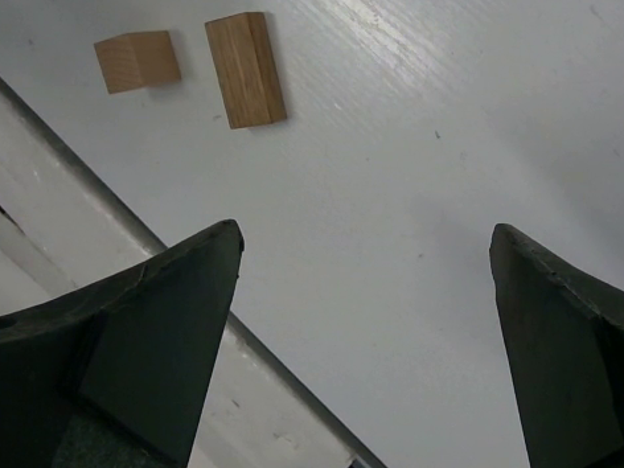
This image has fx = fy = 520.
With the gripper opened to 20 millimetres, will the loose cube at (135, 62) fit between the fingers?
No.
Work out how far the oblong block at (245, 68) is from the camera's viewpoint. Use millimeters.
276
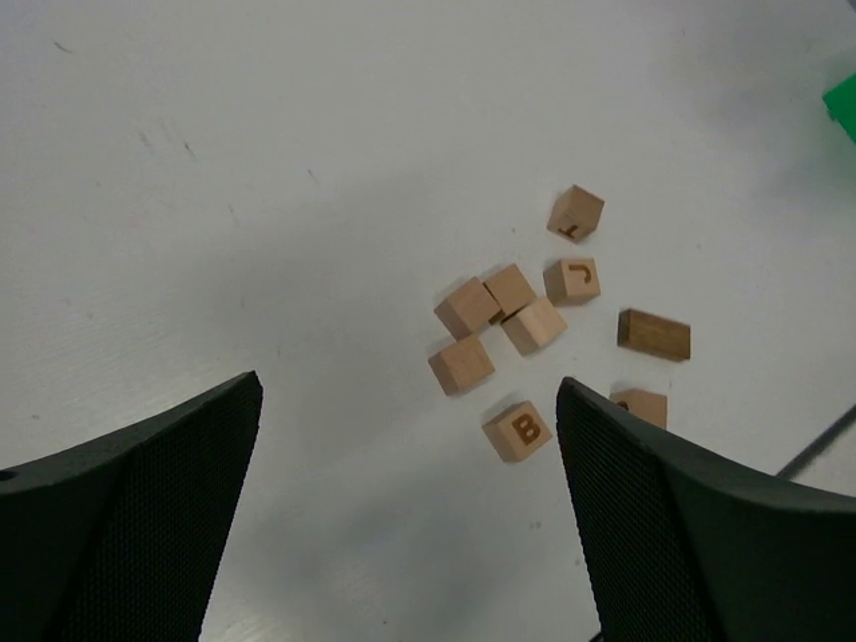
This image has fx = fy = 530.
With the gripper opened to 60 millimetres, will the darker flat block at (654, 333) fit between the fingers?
Yes.
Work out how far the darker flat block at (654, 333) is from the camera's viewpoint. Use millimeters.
416
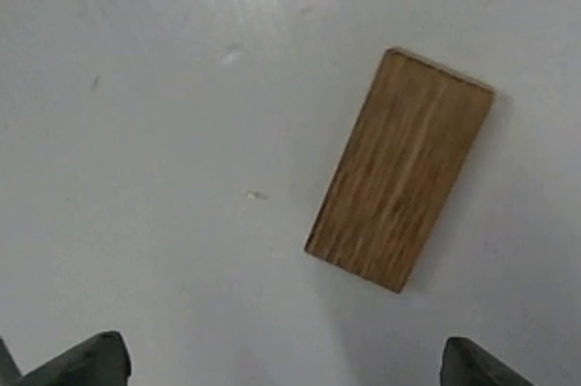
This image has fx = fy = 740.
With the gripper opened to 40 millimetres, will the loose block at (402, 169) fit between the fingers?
Yes.
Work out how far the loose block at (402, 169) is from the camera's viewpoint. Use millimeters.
192
